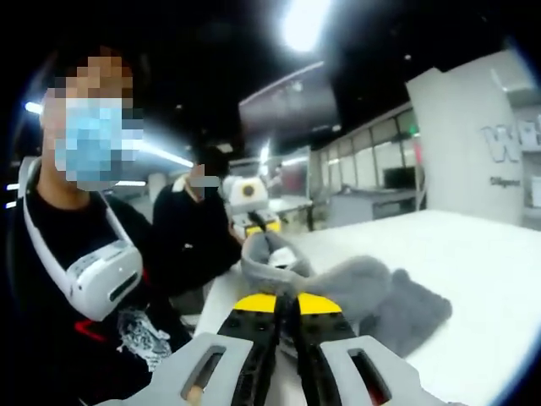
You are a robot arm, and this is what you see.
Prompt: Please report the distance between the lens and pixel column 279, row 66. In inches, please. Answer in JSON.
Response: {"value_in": 76.9}

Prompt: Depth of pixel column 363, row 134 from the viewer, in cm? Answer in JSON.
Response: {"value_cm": 419.9}

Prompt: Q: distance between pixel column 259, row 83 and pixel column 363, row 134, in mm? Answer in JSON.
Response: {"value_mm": 3202}

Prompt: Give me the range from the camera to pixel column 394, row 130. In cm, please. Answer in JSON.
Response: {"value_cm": 314.2}

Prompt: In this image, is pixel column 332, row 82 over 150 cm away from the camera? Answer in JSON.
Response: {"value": false}

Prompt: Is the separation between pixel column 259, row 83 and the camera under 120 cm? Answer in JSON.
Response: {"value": false}

